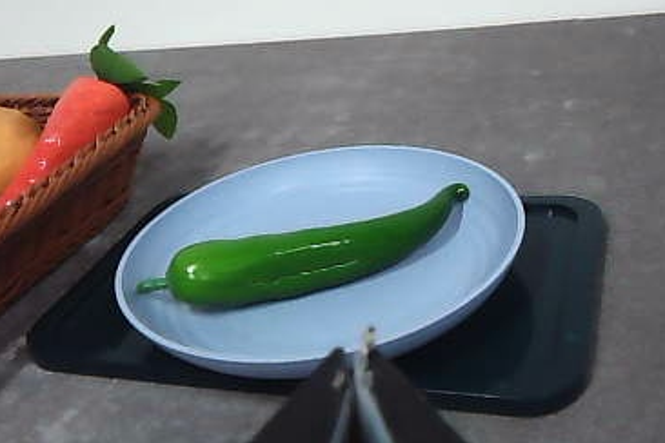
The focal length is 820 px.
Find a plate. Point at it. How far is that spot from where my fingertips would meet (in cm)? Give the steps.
Where the fingertips would meet: at (360, 408), depth: about 12.3 cm
Plate: at (415, 300), depth: about 37.7 cm
Ahead = object depth - fingertip depth = 37.7 - 12.3 = 25.4 cm
Right of the fingertips: about 2.7 cm
Down from the fingertips: about 1.1 cm
Total distance = sqrt(ahead^2 + right^2 + down^2) = sqrt(25.4^2 + 2.7^2 + 1.1^2) = 25.6 cm
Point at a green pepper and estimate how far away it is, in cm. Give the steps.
Position in the image: (224, 273)
Edges: (148, 292), (442, 224)
Size in the image = sqrt((442 - 148)^2 + (292 - 224)^2) = 302 px
Actual size: about 14.9 cm
Distance = focal length * actual size / size in the image = 820 * 14.9 / 302 = 40.5 cm
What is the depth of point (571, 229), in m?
0.421
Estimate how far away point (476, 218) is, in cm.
41.7
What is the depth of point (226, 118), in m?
0.648
